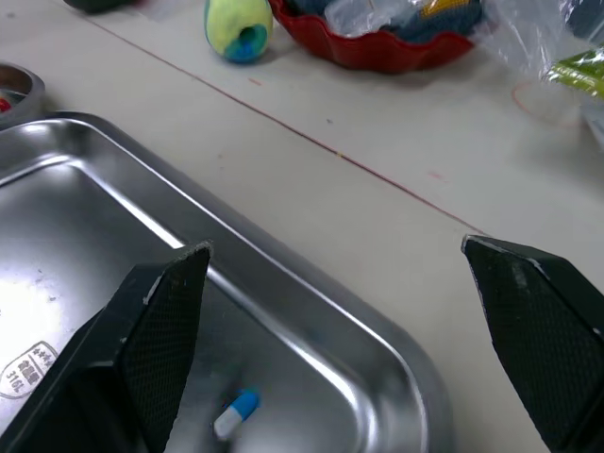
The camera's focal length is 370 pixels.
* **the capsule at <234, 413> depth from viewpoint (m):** 0.145
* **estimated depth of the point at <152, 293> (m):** 0.066
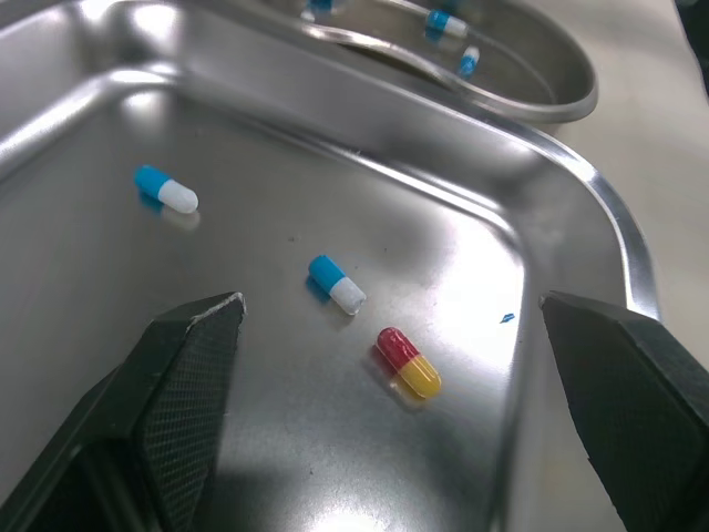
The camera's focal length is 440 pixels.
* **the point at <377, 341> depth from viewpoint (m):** 0.116
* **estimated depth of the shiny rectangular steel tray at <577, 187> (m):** 0.143
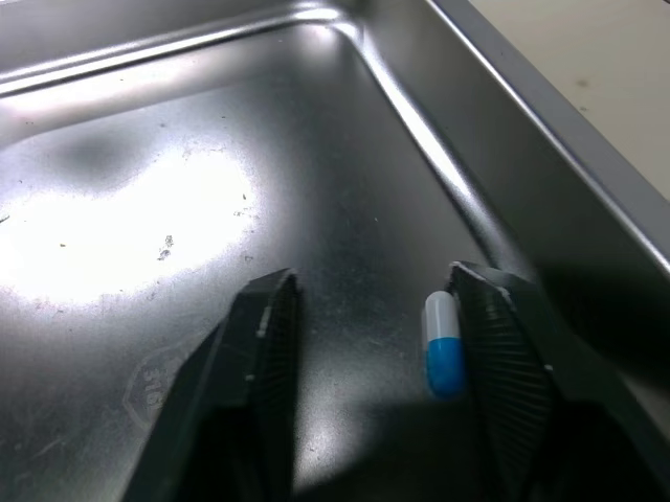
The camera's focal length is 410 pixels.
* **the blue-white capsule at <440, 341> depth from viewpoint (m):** 0.091
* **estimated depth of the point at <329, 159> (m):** 0.122
